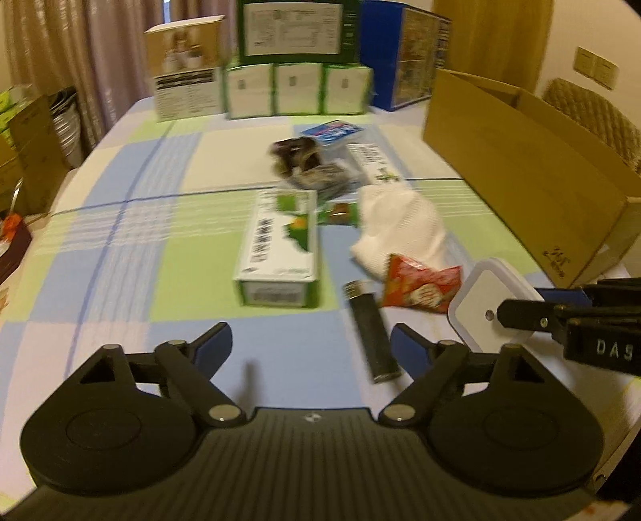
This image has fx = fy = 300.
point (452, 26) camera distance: 57.1 cm
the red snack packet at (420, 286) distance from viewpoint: 21.9 cm
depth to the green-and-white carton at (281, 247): 22.8 cm
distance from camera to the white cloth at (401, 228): 24.1 cm
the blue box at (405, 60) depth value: 47.3 cm
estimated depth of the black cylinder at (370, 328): 20.5 cm
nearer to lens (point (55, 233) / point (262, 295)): point (262, 295)
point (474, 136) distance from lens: 33.0 cm
